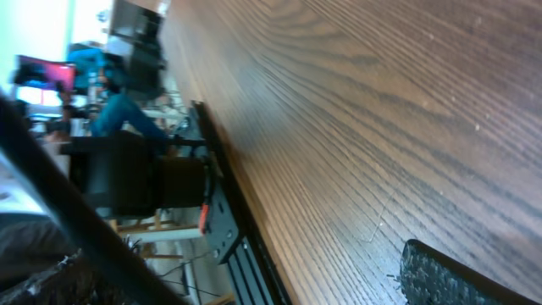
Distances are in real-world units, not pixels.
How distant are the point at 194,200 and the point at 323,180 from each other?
0.172 m

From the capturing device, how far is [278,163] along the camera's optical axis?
0.286 m

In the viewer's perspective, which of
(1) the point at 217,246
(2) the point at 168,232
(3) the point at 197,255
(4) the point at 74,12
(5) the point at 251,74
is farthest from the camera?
(4) the point at 74,12

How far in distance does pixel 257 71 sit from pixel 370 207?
8.30 inches

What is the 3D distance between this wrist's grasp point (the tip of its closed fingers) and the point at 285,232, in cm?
17.9

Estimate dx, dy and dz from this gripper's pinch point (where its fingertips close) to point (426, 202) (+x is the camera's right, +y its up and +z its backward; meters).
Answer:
(0.097, 0.004, -0.073)

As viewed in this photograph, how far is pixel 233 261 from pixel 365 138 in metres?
0.202

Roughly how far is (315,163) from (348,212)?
0.053 m

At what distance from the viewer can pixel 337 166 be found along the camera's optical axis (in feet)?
0.735

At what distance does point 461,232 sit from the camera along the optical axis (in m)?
0.152

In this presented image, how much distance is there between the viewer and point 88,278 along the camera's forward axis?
0.230ft

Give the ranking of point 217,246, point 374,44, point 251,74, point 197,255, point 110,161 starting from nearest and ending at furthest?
point 374,44, point 110,161, point 217,246, point 251,74, point 197,255

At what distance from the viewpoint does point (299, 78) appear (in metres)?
0.270

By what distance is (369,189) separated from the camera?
19.9 centimetres

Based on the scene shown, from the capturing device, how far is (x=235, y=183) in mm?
343

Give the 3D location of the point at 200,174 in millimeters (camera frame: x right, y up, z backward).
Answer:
(-82, -27, -330)

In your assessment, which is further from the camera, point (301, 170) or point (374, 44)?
point (301, 170)

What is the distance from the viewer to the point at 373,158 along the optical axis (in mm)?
199

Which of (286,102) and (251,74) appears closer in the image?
(286,102)

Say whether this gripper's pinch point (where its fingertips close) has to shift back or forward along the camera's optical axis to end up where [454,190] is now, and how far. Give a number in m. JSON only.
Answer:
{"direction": "forward", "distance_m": 0.061}

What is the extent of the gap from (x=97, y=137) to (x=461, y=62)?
29.5cm

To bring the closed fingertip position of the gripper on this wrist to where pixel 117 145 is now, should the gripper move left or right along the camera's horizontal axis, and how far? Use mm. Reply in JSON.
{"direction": "left", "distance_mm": 144}

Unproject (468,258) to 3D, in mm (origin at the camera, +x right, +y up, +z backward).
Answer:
(109, -58, -148)

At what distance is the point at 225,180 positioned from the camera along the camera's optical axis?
33.2cm

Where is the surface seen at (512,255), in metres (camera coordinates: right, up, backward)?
(0.120, -0.051, -0.134)

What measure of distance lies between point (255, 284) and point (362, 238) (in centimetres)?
13.0

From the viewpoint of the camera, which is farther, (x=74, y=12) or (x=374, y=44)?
(x=74, y=12)
